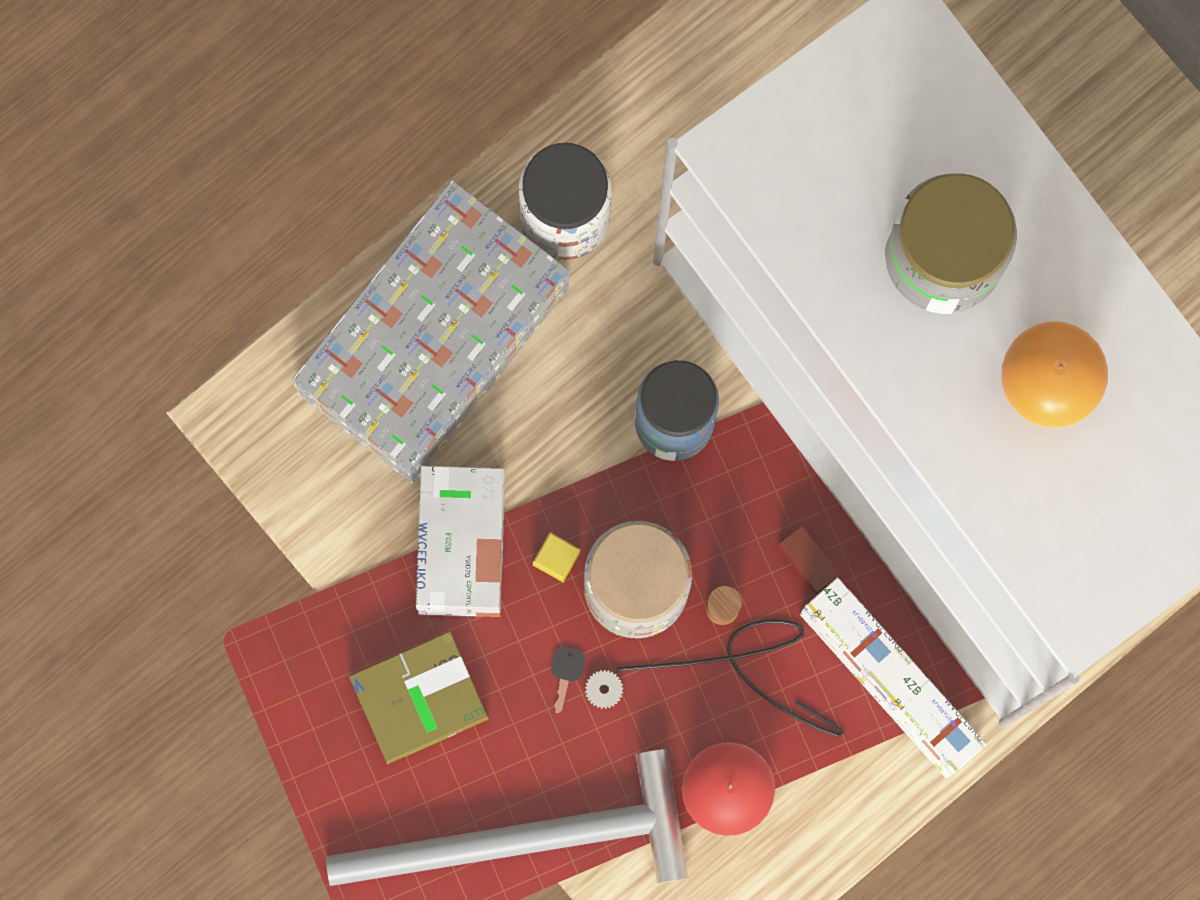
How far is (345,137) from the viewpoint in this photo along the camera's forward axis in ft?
14.85

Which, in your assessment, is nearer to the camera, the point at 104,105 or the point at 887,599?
the point at 887,599

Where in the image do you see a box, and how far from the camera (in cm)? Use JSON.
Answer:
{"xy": [432, 331], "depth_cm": 358.5}

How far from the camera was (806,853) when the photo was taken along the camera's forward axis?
3.63 m

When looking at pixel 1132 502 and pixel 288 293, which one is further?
pixel 288 293

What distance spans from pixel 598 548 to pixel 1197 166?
0.64 metres

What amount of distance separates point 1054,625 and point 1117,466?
12.7 centimetres

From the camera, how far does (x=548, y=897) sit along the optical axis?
4.43 metres

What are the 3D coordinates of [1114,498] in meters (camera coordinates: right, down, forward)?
(0.378, 0.036, 3.151)

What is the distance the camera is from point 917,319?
10.391 feet

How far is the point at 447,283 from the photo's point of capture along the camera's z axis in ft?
11.78

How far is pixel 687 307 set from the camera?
3.69m

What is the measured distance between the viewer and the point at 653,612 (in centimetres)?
352.5

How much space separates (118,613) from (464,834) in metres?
0.95

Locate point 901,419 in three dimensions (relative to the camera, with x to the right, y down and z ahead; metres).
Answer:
(0.222, -0.022, 3.158)

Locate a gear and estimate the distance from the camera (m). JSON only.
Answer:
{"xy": [601, 681], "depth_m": 3.635}

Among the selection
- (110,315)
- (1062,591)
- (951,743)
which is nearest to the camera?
(1062,591)

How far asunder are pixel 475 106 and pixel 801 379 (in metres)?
1.12

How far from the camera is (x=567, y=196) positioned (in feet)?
11.64
